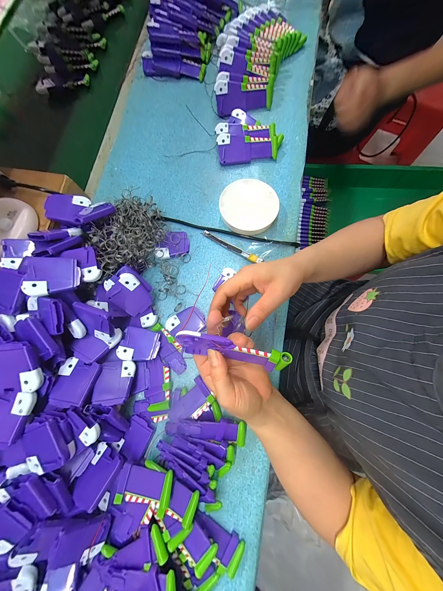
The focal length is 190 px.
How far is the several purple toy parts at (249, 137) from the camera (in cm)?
39.9
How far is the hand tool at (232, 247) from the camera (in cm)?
35.8
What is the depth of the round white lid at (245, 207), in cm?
36.6
